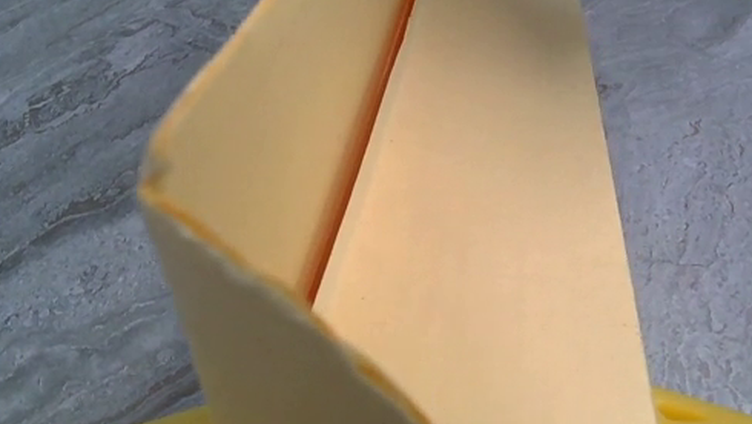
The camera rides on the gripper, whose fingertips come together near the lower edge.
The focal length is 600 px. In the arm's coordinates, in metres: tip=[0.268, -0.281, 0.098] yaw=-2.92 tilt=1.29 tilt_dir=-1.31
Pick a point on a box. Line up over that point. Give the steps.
Box: pixel (482, 218)
Spot straight below the gripper: (459, 416)
Offset right in the picture ~ 0.007 m
Offset up in the picture ~ 0.010 m
Picture right, in the arm's axes = (cos(yaw), sin(yaw)) = (cos(-2.92), sin(-2.92)) = (-0.976, -0.220)
Picture up, in the arm's axes = (-sin(yaw), cos(yaw)) = (0.220, -0.976)
Move = offset right * picture right + offset up * picture up = 0.007 * (-0.976, -0.220) + 0.010 * (0.220, -0.976) = (-0.005, -0.011) m
Target = tip + move = (0.268, -0.281) + (-0.005, -0.011) = (0.263, -0.292) m
Distance to move = sqrt((-0.005)**2 + (-0.011)**2) = 0.012 m
Lined up to begin with (within 0.02 m)? 0.012 < 0.02, so yes
